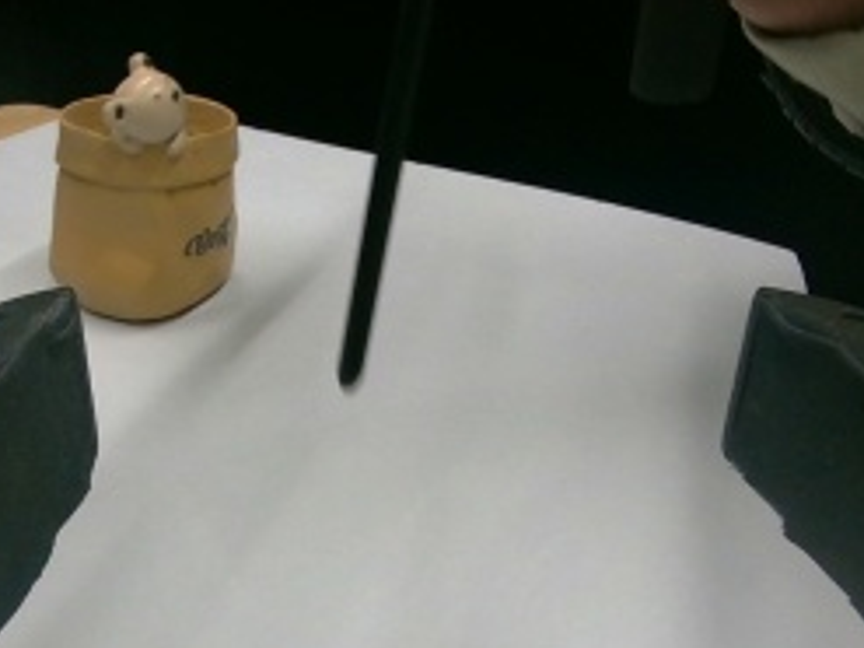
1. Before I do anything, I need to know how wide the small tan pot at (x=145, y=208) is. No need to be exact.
about 71 millimeters
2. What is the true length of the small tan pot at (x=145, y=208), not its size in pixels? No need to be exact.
about 102 millimeters
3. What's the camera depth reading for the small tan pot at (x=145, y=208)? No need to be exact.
about 302 millimeters
